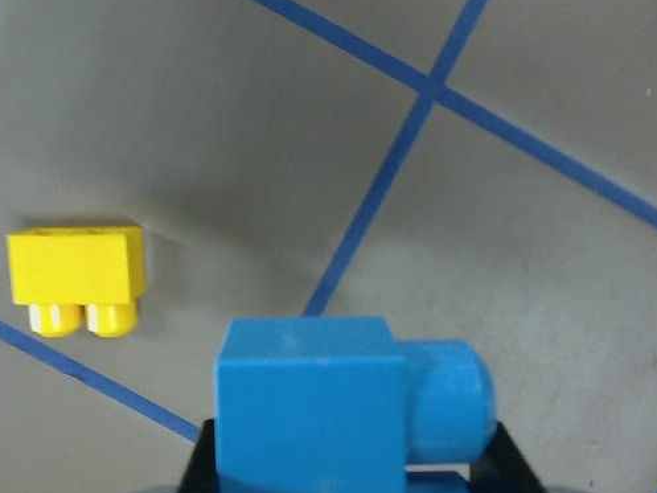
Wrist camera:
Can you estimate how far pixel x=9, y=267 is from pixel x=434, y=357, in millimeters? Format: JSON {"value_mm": 295}
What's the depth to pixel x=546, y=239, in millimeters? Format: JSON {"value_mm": 347}
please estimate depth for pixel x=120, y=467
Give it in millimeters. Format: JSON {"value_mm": 367}
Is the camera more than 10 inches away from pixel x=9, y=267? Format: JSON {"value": true}
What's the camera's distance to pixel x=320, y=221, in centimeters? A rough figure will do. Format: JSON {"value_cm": 35}
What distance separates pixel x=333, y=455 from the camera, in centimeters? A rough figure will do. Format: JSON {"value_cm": 12}
